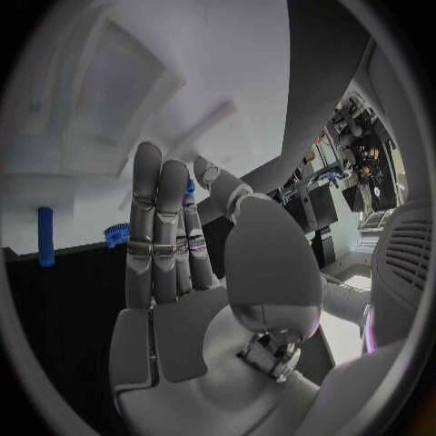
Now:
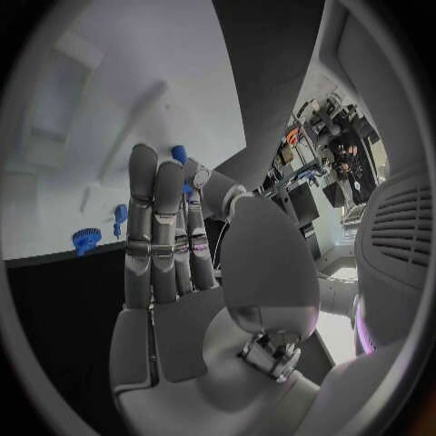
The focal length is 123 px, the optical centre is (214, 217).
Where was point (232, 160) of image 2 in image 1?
[265, 165]
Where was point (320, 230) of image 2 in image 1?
[336, 233]
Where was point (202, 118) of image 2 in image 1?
[251, 131]
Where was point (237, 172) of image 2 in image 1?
[264, 175]
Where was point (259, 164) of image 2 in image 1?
[285, 168]
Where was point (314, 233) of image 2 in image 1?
[331, 236]
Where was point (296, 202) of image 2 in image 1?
[315, 203]
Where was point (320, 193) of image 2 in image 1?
[339, 196]
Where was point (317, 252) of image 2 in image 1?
[332, 256]
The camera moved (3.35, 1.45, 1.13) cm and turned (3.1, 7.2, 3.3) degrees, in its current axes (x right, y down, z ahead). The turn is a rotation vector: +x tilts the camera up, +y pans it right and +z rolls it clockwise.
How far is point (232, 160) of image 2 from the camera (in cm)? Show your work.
Match in image 1: (265, 165)
Lens distortion: too large to triangulate
Depth: about 23.8 cm
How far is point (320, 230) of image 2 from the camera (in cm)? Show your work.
Match in image 1: (336, 233)
Lens distortion: too large to triangulate
Depth: about 249.1 cm
